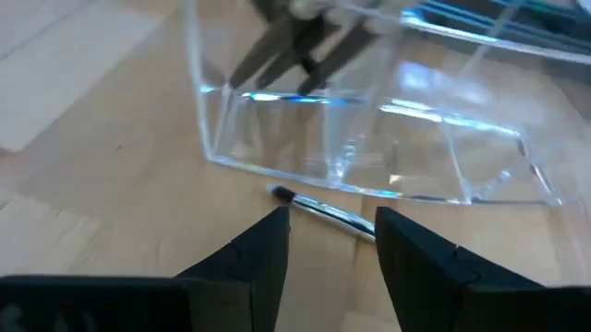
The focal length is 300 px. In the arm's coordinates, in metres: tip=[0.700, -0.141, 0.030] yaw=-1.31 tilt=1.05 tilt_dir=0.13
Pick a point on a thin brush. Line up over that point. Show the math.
Thin brush: pixel (323, 209)
Spot straight below the gripper: (312, 244)
Gap right in the picture ≈ 0.004 m
Gap up in the picture ≈ 0.016 m
Picture right, in the arm's axes = (cos(yaw), sin(yaw)) = (cos(-1.31), sin(-1.31)) = (0.258, -0.966)
Picture up, in the arm's axes = (-sin(yaw), cos(yaw)) = (0.966, 0.258)
Move = gap right * picture right + gap up * picture up = 0.004 * (0.258, -0.966) + 0.016 * (0.966, 0.258) = (0.016, 0.000) m
Target = tip + move = (0.700, -0.141) + (0.016, 0.000) = (0.716, -0.141) m
Distance to move = sqrt(0.016^2 + 0.000^2) = 0.016 m
Lined up already (within 0.02 m)? 0.016 < 0.02, so yes
